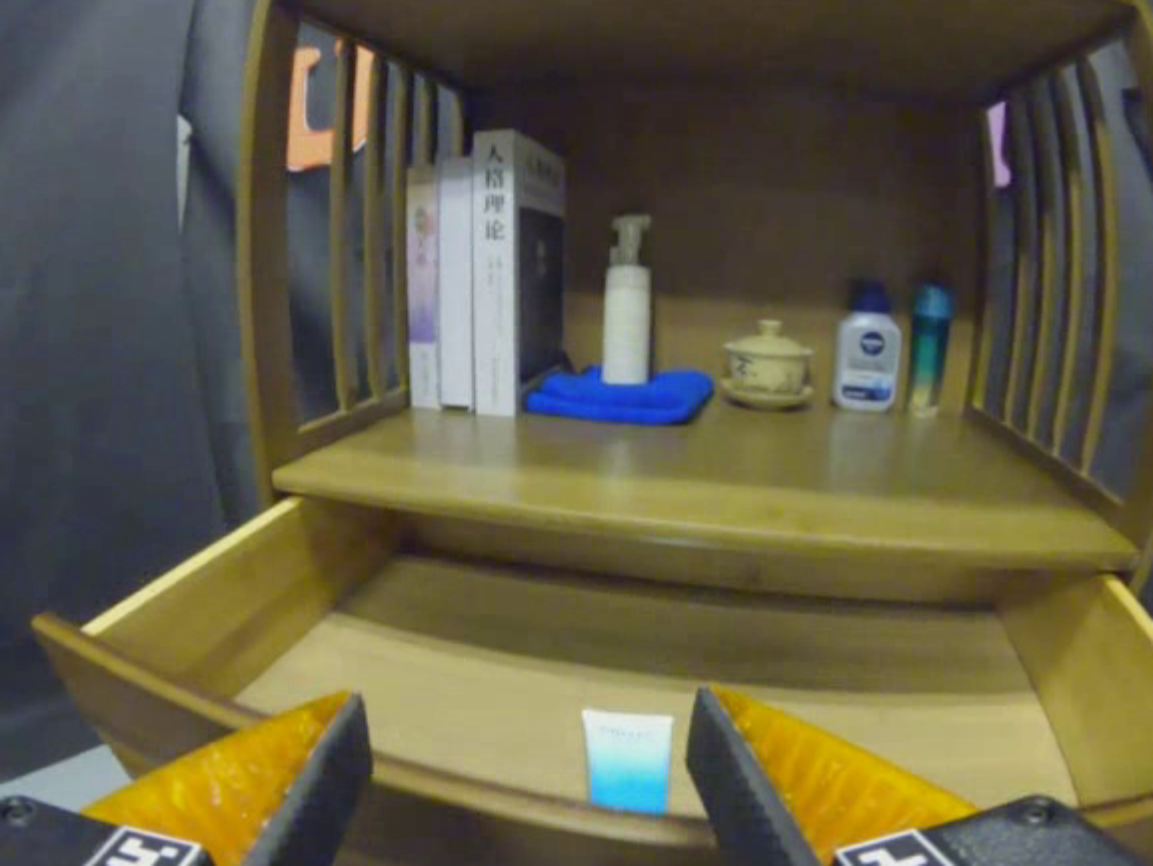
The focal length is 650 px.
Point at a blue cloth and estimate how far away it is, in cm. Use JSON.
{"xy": [664, 401], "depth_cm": 50.5}
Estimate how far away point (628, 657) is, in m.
0.380
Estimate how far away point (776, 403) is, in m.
0.542
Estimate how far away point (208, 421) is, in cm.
117.0
